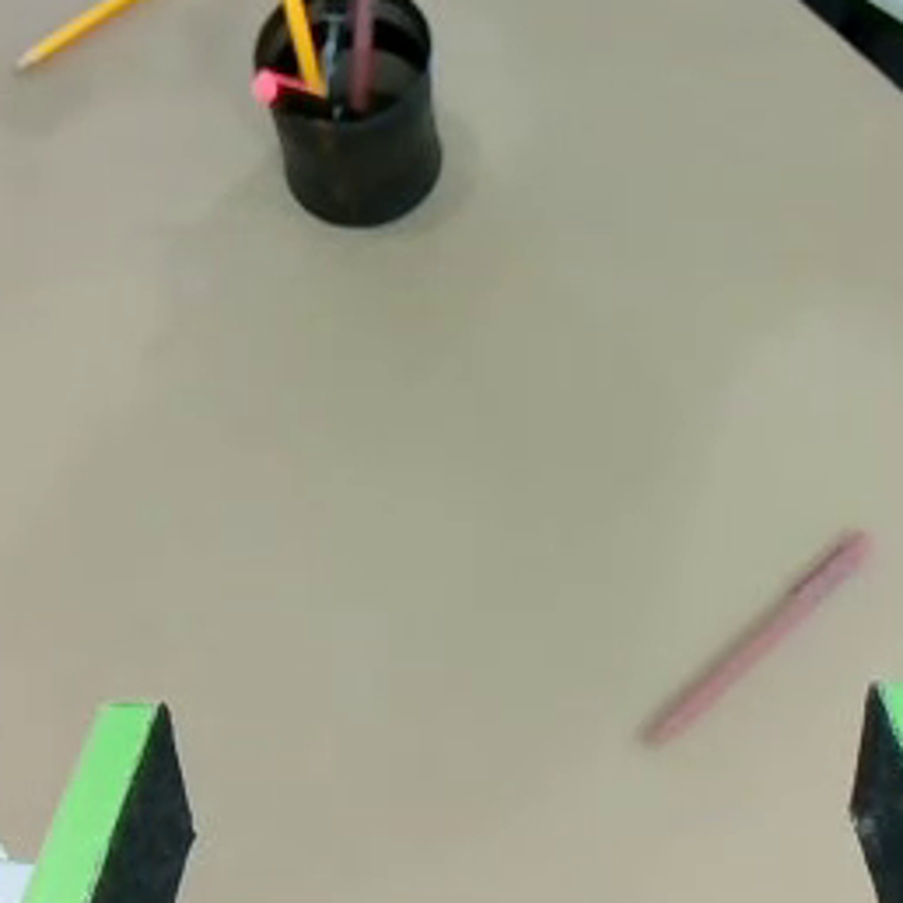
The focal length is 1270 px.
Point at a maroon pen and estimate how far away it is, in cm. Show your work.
Position in the image: (754, 635)
Opposite edges: (646, 743), (867, 533)
Apparent size = √((867 − 646)² + (743 − 533)²) = 305 px
Actual size ≈ 14.2 cm
Distance = focal length × actual size ÷ apparent size = 1270 × 14.2 ÷ 305 = 59.1 cm
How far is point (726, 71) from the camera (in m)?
0.673
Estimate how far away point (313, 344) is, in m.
0.619
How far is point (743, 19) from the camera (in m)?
0.687
